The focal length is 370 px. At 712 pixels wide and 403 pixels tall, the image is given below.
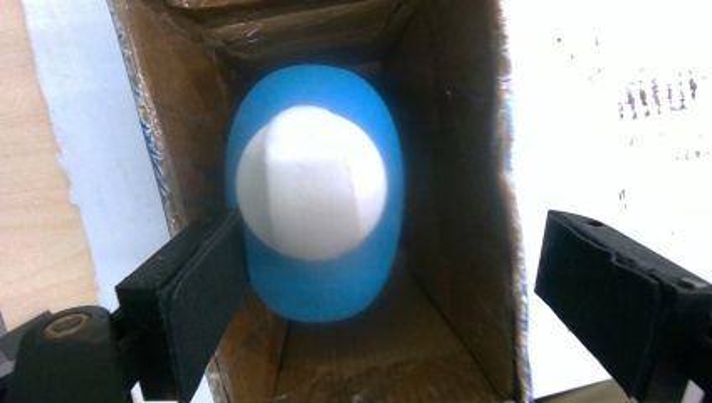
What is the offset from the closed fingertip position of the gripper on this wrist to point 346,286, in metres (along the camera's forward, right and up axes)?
(0.006, -0.013, -0.020)

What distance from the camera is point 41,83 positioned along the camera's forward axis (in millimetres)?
252

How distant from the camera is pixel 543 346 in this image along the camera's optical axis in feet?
1.01

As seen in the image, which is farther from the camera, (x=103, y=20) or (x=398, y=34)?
(x=103, y=20)

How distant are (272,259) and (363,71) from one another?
17.9 centimetres

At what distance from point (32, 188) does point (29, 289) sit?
7.8cm

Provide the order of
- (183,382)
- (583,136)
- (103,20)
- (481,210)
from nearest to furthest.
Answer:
(183,382)
(481,210)
(103,20)
(583,136)

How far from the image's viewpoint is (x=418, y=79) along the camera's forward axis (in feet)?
0.57

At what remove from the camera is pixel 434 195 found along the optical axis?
176 mm

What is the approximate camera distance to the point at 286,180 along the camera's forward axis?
10.8cm

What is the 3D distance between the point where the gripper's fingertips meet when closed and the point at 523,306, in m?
0.05

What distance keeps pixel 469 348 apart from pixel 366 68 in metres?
0.18

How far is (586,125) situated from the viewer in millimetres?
289

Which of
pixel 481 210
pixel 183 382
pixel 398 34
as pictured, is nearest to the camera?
pixel 183 382

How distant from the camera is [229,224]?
0.284 ft

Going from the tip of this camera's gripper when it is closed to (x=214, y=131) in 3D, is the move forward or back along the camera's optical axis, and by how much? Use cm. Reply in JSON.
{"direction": "forward", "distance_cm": 3.0}

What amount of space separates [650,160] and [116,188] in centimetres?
42.0

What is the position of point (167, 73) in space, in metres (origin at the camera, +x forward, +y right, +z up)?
(0.109, -0.057, 0.039)

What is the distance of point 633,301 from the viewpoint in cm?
6.6

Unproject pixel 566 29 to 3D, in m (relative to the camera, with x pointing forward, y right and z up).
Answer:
(0.278, 0.161, 0.133)

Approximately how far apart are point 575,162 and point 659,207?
0.291ft

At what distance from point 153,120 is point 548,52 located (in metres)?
0.29

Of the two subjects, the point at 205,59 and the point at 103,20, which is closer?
the point at 205,59

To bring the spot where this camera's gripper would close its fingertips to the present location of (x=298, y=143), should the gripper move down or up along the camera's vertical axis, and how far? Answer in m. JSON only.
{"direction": "up", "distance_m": 0.025}

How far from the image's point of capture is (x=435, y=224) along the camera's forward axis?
0.588 feet

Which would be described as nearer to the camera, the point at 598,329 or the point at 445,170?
the point at 598,329

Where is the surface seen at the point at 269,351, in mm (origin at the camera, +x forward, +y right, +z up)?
(160, -38, -66)
